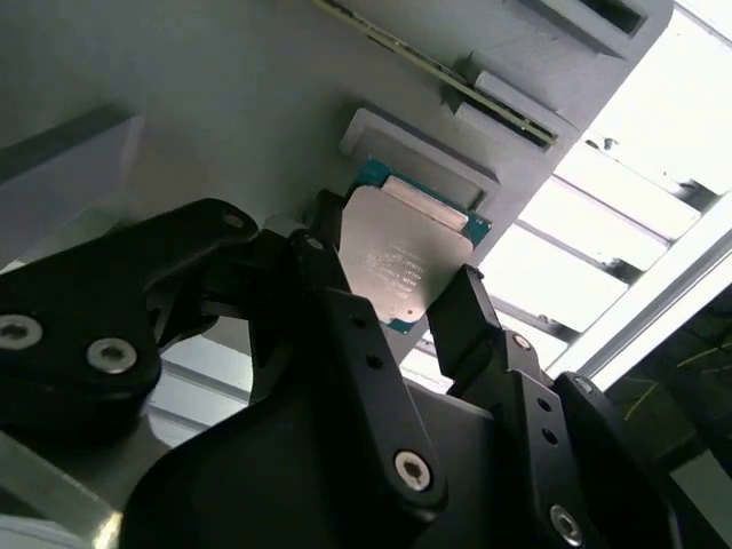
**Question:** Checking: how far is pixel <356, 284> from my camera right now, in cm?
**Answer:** Around 14.9 cm.

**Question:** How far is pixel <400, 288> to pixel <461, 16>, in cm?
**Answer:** The distance is about 8.9 cm.

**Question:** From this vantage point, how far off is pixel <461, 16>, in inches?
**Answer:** 5.6 in or so.

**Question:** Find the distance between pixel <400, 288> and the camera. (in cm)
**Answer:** About 15.0 cm from the camera.

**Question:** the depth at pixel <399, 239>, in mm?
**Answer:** Roughly 140 mm from the viewpoint.

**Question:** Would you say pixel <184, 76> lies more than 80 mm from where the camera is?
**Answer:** yes

